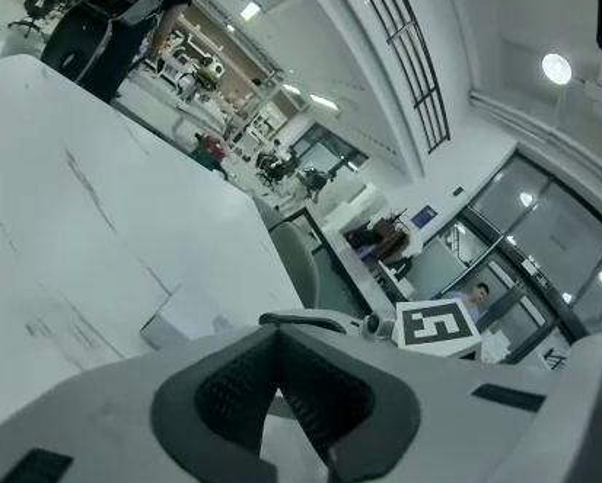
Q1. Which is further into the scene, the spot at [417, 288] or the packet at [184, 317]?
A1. spot at [417, 288]

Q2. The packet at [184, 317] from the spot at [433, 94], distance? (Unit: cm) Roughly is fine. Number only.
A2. 475

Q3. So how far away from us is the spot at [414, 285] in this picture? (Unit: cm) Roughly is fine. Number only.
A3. 390

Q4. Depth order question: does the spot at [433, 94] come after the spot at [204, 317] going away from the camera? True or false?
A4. True.

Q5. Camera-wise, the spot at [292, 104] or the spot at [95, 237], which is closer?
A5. spot at [95, 237]

